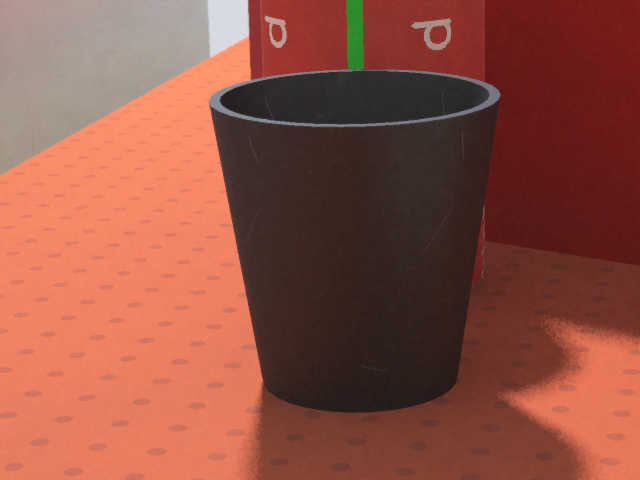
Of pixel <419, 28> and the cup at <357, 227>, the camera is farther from pixel <419, 28>.
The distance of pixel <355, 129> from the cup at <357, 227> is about 2.8 centimetres.
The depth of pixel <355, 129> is 44.7 centimetres.
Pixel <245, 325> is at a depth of 55.7 centimetres.
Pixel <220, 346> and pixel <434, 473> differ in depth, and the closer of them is pixel <434, 473>.
